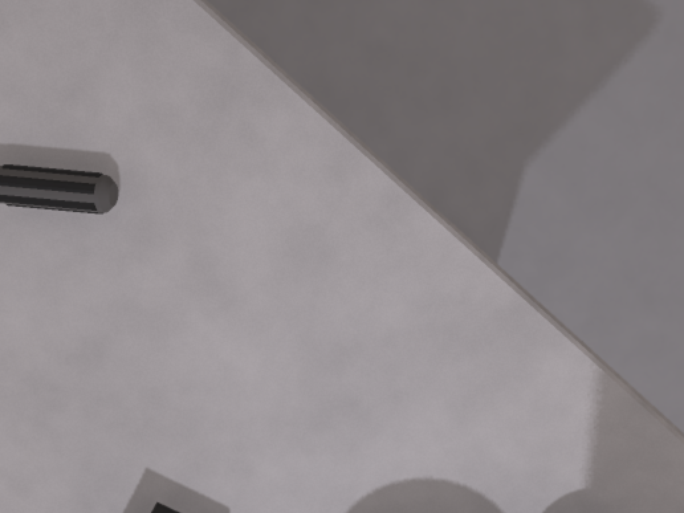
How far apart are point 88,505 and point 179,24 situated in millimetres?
231

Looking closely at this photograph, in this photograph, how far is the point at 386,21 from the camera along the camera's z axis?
938 millimetres

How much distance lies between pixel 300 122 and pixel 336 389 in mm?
123

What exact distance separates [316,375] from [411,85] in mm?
732

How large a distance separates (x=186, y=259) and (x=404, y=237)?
0.10m

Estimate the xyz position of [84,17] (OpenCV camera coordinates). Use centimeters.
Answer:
(-10.6, -9.8, 27.2)

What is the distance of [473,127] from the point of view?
966 millimetres

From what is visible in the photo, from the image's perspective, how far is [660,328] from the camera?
1021 mm

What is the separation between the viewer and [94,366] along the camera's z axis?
30.8 centimetres

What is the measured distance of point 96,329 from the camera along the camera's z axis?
30.4 cm

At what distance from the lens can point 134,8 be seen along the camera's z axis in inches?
10.64

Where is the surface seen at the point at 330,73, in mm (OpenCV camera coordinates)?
(-16, -270, 960)

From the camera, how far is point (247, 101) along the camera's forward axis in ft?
0.91

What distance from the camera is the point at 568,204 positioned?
984 mm
